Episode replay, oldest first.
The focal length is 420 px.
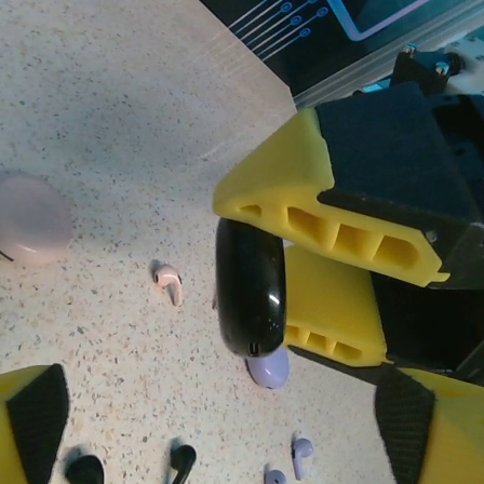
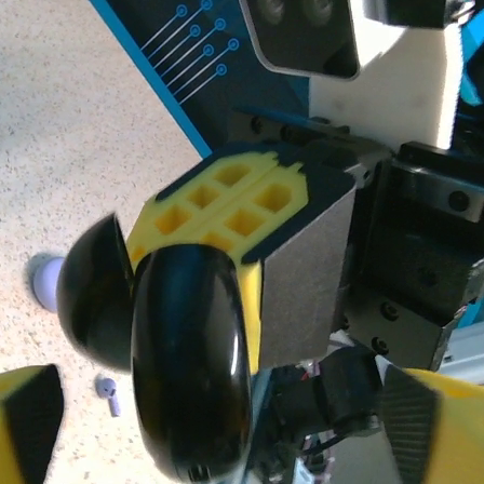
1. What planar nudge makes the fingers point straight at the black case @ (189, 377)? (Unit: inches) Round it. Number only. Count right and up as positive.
+0, +1
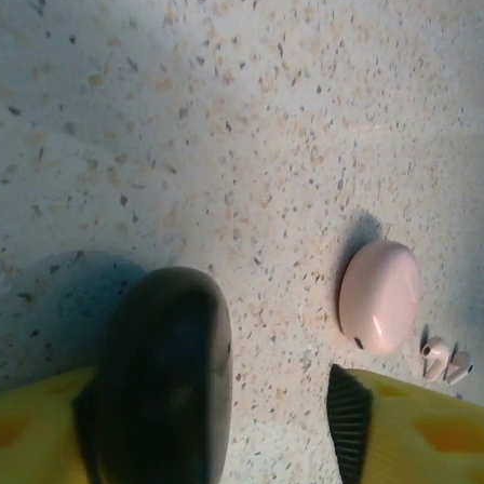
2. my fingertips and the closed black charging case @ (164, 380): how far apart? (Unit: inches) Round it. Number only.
1
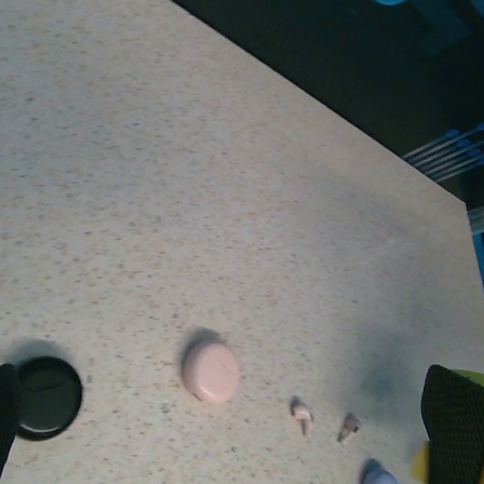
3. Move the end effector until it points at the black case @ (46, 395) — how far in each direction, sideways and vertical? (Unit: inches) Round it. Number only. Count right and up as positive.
-4, -5
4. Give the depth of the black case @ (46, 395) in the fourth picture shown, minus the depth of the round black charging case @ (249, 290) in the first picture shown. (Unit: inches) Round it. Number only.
5
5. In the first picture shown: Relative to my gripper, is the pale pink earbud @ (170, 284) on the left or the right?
left
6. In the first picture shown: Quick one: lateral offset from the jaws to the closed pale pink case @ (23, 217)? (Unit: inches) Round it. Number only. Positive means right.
-4
